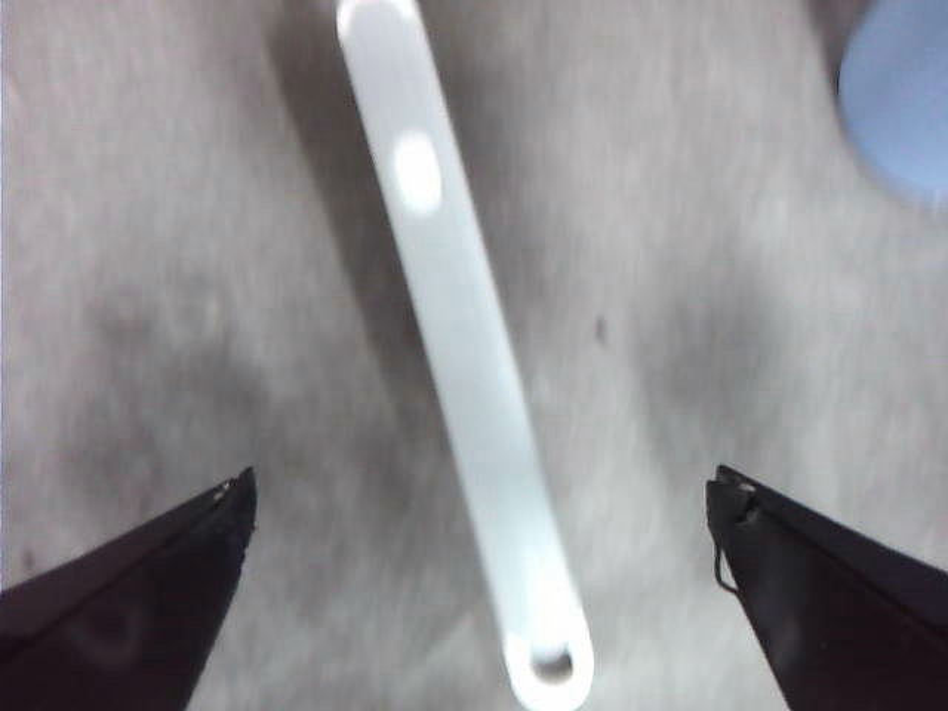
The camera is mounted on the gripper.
Looking at this frame, should the TCP go left to align with the blue cup at (904, 89)?
No
Lateral shift needed to align the end effector with the grey handle at (467, 385)? Tell me briefly.
About 0.4 cm to the left.
Distance from the jaw tips to the blue cup at (904, 89) along the approach axis? Tell me briefly.
Around 4.2 cm forward.
In the eye-in-hand camera, how far vertically is the blue cup at (904, 89) from the gripper's approach line? Answer in a sentence.
The blue cup at (904, 89) is 7.5 cm up.
What forward distance along the approach axis separates the fingertips from the grey handle at (467, 385)? Answer in a sentence.
It's 2.3 cm.
